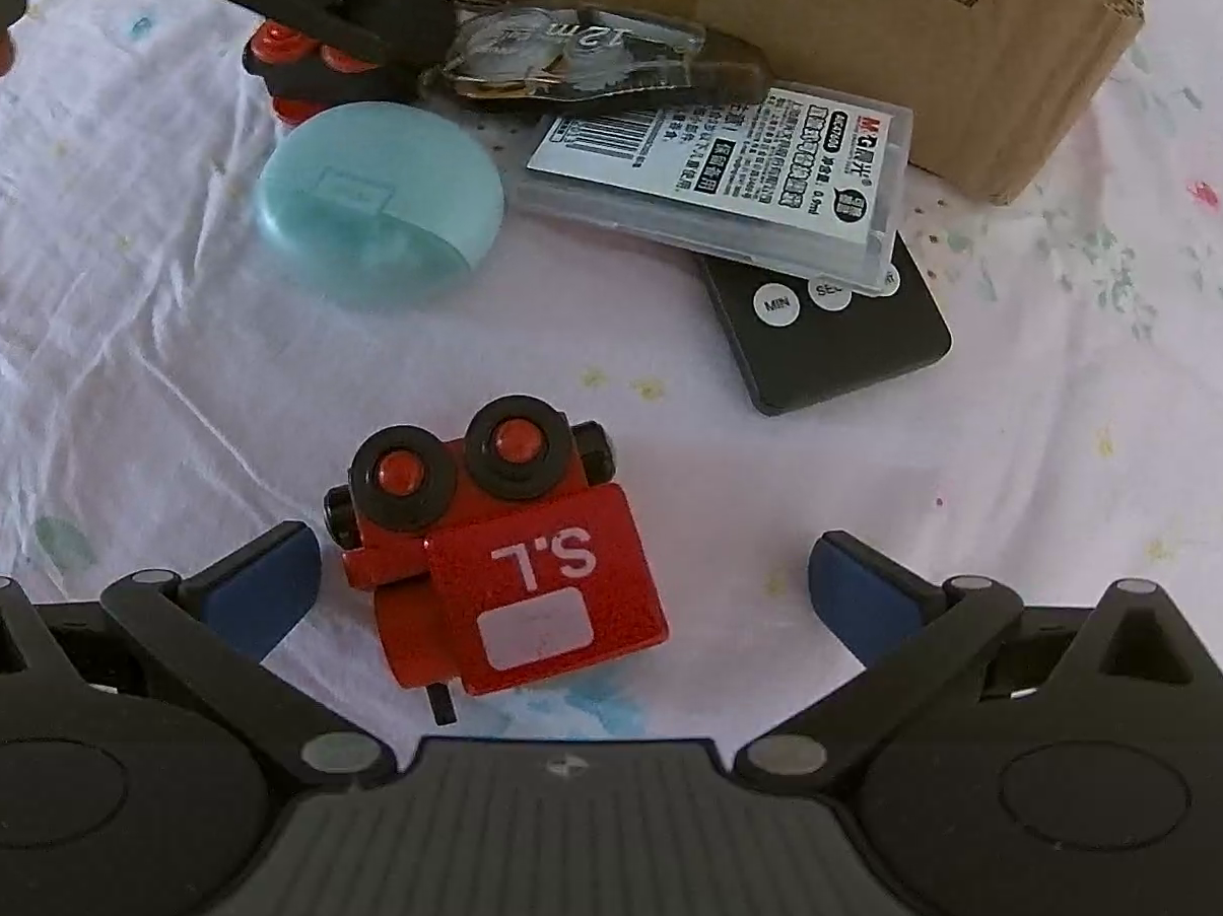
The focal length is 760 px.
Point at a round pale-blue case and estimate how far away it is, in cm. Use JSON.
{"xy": [385, 217], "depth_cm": 15.6}
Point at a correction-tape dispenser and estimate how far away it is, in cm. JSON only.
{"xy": [583, 55], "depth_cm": 17.5}
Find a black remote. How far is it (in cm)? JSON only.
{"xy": [836, 334], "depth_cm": 16.0}
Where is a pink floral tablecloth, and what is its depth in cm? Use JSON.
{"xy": [1100, 374], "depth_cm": 16.6}
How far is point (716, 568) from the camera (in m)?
0.15
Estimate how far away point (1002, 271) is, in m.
0.18
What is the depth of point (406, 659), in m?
0.12
